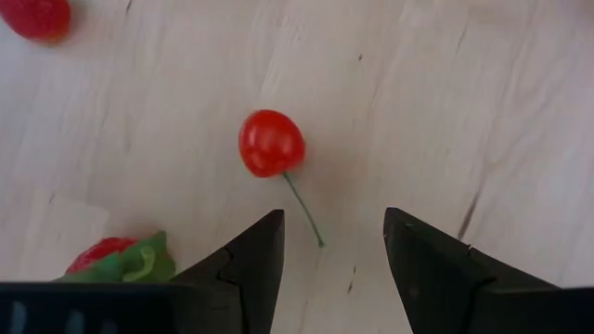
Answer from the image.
If I tell you to grab whichever is farther left in the image, which do you take, the red cherry at (271,143) or the strawberry at (116,258)?
A) the strawberry B) the red cherry
Answer: A
To tow the strawberry at (116,258) over to the red cherry at (271,143), which way should the robot drag it, right or left?
A) right B) left
Answer: A
